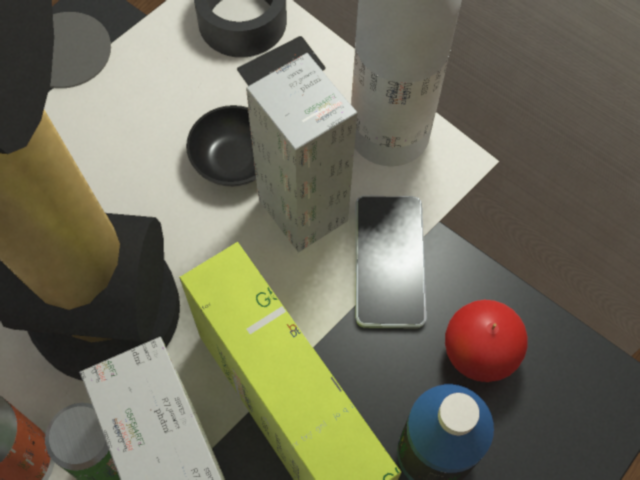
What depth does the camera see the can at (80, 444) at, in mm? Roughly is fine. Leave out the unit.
707

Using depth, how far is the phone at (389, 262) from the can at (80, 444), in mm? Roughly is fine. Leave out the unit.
353

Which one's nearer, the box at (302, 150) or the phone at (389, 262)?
box

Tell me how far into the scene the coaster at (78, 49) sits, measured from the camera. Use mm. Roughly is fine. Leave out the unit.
1018

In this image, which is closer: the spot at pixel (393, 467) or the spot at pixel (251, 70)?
spot at pixel (393, 467)

